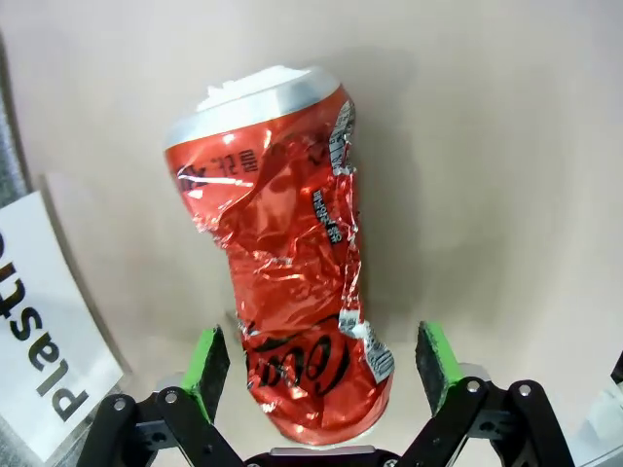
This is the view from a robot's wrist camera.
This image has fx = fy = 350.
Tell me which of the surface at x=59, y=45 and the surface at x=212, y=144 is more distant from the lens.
The surface at x=59, y=45.
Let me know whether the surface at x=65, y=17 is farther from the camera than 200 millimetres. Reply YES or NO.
NO.
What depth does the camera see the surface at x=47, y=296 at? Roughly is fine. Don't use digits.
One hundred twenty-eight millimetres.
